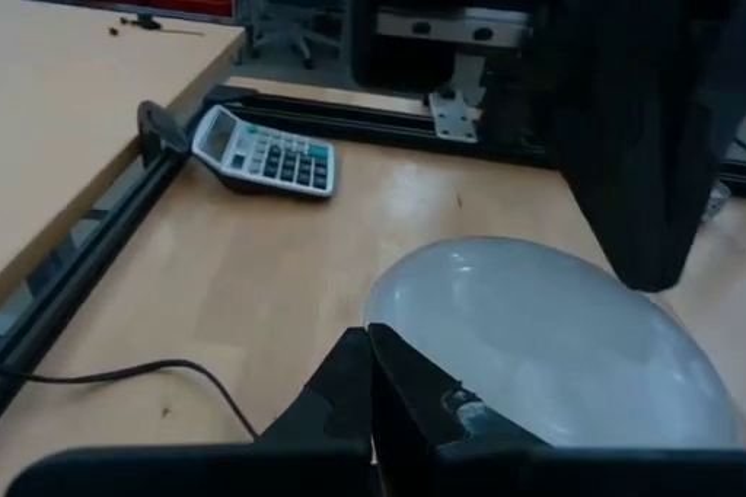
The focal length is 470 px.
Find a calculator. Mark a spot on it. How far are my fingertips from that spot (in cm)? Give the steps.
Where the fingertips would meet: pixel (370, 349), depth ≈ 11.0 cm
Calculator: pixel (262, 159), depth ≈ 47.9 cm
Ahead = object depth - fingertip depth = 47.9 - 11.0 = 36.9 cm
Right of the fingertips ≈ -7.5 cm
Down from the fingertips ≈ -12.8 cm
Distance = √(ahead² + right² + down²) = √(36.9² + (-7.5)² + (-12.8)²) = 39.8 cm
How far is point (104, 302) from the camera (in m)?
0.34
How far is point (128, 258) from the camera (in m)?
0.38
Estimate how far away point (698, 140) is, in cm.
12.5
